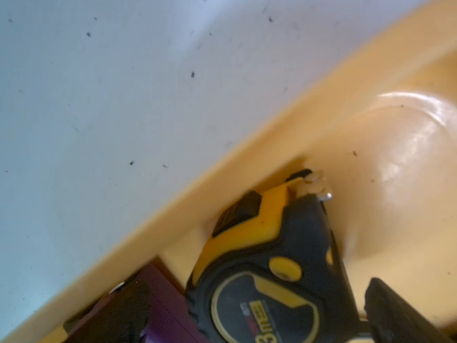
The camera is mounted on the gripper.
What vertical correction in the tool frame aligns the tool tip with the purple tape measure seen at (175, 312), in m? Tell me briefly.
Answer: Shift 0.030 metres down.
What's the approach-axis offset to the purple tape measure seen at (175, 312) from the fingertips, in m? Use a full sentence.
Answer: The axial distance from the jaws to the purple tape measure seen at (175, 312) is 0.010 metres.
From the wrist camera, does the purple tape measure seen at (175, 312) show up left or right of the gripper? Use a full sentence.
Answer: Relative to the gripper, the purple tape measure seen at (175, 312) is on the left.
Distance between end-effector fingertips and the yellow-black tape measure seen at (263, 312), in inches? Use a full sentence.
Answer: The straight-line distance between the gripper tips and the yellow-black tape measure seen at (263, 312) is 0.6 inches.
